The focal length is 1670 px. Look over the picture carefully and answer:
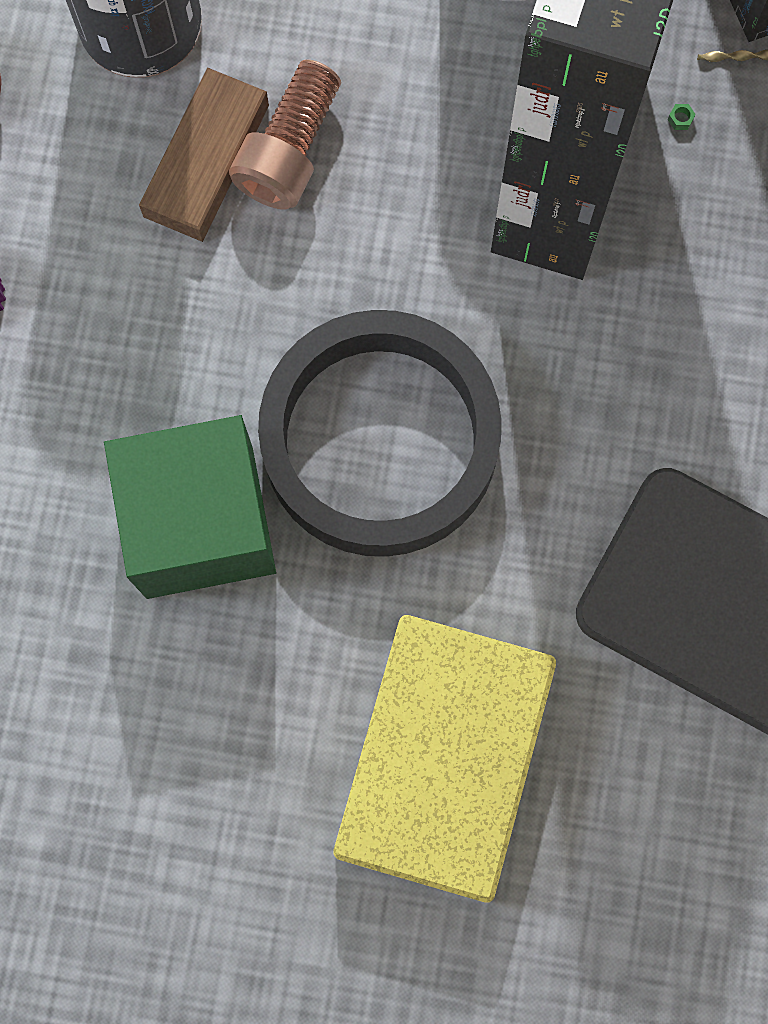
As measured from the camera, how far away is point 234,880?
0.644 m

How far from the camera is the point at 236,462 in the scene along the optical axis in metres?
0.624

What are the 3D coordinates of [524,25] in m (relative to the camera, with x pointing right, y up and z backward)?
(0.060, 0.209, -0.717)

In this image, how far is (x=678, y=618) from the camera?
656 millimetres

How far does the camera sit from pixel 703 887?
642 millimetres

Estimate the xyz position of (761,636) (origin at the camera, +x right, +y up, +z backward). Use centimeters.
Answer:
(14.8, -4.9, -65.4)

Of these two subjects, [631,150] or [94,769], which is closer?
[94,769]

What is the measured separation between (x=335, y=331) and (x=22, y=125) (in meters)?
0.169

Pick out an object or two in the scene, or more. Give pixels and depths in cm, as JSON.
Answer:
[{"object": "box", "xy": [572, 125], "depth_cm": 56.1}, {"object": "sponge", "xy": [445, 758], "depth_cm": 62.7}]

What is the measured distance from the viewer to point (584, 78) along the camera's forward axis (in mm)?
527

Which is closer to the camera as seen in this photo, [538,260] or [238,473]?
[238,473]

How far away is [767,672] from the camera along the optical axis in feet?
2.136

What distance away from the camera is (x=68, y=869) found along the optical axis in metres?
0.645

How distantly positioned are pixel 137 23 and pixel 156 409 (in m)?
0.153

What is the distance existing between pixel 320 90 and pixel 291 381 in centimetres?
12.5

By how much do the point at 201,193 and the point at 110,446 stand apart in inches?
4.92

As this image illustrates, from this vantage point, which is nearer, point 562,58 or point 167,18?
point 562,58

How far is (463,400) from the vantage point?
682 millimetres
